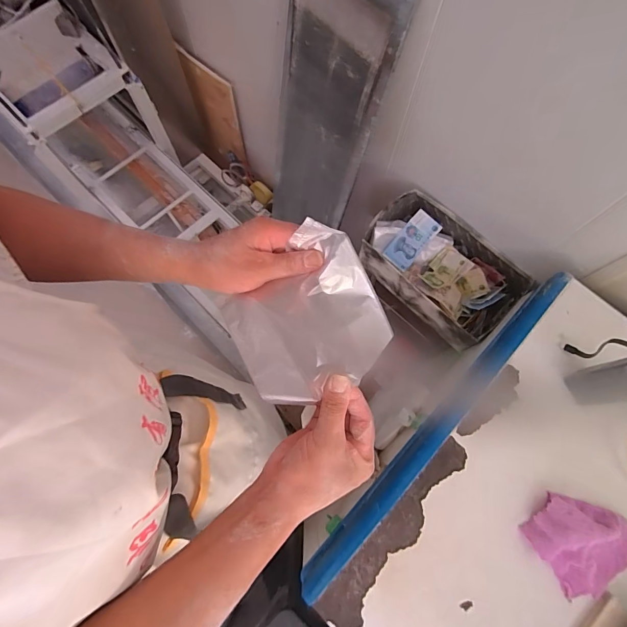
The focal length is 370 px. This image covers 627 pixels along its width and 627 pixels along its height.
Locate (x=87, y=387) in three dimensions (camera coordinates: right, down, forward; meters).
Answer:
(-0.144, 0.047, 0.237)

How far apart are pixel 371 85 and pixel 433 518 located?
774 mm

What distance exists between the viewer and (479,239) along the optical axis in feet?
2.82

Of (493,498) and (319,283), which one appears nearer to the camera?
(319,283)

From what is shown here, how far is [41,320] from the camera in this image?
9.73 inches

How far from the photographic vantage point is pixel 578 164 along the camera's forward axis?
62.8 centimetres

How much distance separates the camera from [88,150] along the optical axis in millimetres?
1839

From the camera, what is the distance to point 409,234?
902mm

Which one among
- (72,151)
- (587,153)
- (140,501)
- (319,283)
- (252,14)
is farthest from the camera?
(72,151)

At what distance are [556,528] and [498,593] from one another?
124 mm

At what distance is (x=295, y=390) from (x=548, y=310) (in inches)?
20.50

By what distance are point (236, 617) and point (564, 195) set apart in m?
1.15

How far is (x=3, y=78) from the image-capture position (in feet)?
3.41

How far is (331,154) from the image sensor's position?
0.93m

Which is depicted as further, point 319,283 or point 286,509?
point 319,283

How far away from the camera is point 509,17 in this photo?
0.58 meters

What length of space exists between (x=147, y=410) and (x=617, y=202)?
0.72 m

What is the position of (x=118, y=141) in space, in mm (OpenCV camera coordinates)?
(-754, -663, 1432)

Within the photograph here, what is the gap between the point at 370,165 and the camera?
98.1cm

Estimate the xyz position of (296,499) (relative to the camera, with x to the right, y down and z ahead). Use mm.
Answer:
(-15, 165, 330)

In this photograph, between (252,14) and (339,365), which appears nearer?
(339,365)

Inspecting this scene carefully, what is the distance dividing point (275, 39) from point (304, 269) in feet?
2.92

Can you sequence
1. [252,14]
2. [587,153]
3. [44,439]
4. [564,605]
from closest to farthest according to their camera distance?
[44,439]
[564,605]
[587,153]
[252,14]
